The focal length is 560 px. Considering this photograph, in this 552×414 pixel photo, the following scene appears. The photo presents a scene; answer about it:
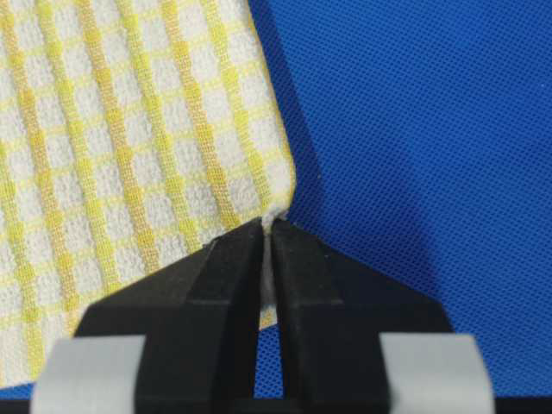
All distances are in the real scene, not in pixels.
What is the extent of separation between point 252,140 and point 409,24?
0.064 metres

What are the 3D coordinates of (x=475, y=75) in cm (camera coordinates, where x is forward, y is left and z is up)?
(17.5, -6.4, 4.4)

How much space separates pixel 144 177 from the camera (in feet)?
0.548

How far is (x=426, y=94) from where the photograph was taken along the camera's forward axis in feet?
0.577

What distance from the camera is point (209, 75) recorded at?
170 mm

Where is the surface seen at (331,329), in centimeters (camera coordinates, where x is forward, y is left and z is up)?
(8.1, -0.9, -1.7)

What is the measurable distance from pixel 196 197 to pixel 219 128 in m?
0.022

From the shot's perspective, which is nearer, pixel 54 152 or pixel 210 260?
pixel 210 260

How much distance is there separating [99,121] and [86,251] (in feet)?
0.130

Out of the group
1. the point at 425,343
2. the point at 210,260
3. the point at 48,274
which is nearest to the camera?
the point at 425,343

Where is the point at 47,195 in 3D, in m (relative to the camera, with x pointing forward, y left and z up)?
(0.168, 0.067, 0.006)

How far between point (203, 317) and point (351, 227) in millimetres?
97

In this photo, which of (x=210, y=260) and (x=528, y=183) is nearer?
(x=210, y=260)

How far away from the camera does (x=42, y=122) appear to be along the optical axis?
0.171 meters

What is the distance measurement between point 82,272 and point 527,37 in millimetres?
154

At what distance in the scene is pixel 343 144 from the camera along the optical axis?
176mm

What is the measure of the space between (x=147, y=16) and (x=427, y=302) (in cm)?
13.0

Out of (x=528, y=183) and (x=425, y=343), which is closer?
(x=425, y=343)

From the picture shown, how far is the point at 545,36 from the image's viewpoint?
17.5 centimetres

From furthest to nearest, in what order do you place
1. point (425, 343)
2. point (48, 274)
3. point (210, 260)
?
point (48, 274), point (210, 260), point (425, 343)

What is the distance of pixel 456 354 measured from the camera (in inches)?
3.09

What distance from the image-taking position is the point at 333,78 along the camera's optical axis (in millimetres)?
179

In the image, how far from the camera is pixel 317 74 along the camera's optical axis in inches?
7.05
